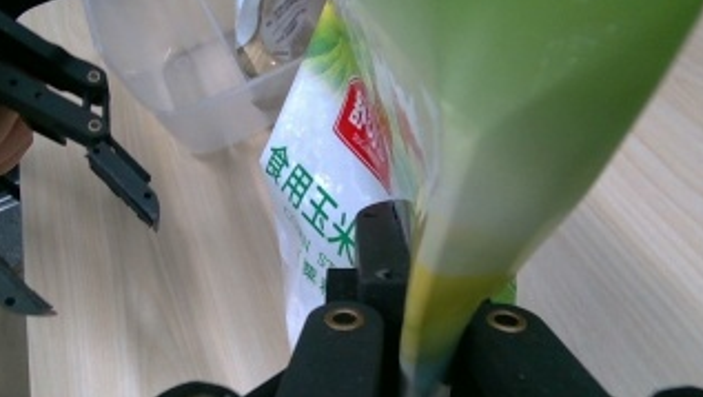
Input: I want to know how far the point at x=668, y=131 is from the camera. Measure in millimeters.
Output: roughly 281 mm
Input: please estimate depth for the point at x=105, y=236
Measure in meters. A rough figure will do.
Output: roughly 0.30 m
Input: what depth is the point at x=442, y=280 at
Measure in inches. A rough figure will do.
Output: roughly 3 in
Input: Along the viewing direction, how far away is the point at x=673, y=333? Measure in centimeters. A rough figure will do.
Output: roughly 22 cm
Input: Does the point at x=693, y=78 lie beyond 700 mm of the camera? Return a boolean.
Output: false
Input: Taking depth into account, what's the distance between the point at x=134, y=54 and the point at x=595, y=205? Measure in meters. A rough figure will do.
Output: roughly 0.32 m
